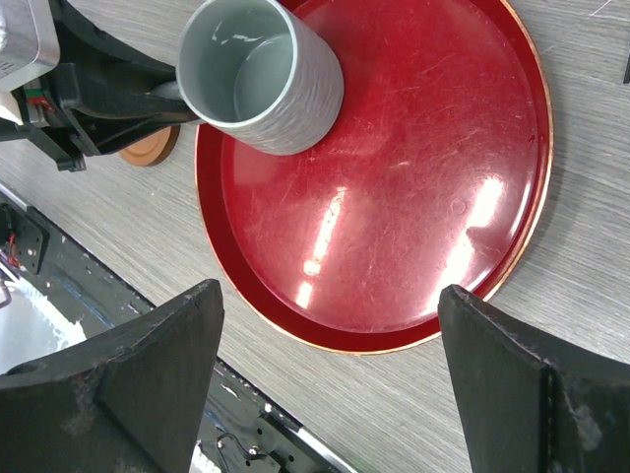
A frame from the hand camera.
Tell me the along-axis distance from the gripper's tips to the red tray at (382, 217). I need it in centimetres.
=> That'd be 14.8cm.
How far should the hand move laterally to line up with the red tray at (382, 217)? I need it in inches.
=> Something like 1.5in right.
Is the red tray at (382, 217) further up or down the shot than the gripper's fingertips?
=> In the shot, the red tray at (382, 217) appears further up.
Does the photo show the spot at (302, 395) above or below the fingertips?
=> The spot at (302, 395) appears below the fingertips in the photo.
